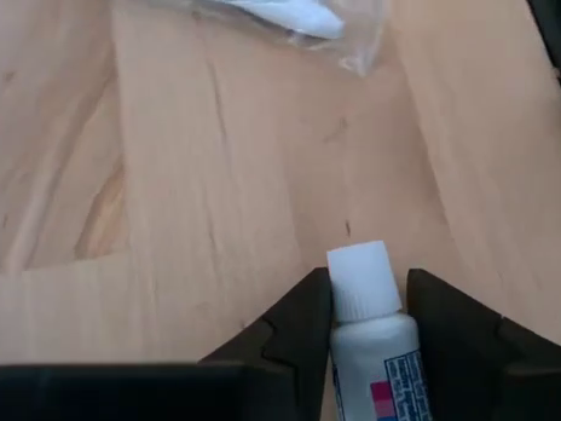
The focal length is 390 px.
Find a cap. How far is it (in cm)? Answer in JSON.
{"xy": [358, 269], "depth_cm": 8.6}
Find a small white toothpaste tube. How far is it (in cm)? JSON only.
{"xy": [374, 364], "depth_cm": 7.9}
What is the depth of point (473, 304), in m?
0.08
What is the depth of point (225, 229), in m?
0.10
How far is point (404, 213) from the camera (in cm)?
11.1
